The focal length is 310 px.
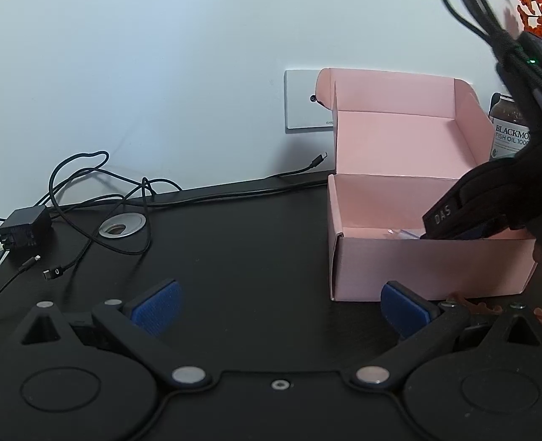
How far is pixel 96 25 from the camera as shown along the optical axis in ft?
1.041

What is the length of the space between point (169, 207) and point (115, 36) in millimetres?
249

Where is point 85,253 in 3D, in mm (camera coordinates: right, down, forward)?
(-195, 36, 288)

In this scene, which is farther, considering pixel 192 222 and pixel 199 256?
pixel 192 222

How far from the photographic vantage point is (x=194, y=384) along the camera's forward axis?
0.197ft

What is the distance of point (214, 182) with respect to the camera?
459 mm

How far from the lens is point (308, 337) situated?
0.197m

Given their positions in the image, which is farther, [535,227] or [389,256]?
[389,256]

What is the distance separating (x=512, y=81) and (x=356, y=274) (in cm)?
15.6

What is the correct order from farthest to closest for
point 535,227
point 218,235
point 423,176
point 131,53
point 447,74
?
point 447,74
point 131,53
point 218,235
point 423,176
point 535,227

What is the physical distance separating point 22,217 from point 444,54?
725 mm

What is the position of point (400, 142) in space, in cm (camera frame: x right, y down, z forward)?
(14.0, -8.3, 31.2)

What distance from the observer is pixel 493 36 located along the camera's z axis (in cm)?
10.8

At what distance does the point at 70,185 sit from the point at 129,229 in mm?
168

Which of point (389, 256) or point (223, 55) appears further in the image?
point (223, 55)

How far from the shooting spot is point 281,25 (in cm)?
38.9

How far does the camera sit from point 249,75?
0.410 m

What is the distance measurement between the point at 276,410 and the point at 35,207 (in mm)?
405

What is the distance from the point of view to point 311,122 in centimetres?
45.9

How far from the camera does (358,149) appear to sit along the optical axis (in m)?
0.304

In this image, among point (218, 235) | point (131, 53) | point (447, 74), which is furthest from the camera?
point (447, 74)

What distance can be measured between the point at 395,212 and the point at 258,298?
15.9 cm

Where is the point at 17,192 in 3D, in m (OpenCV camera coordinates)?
(-0.396, -0.039, 0.369)
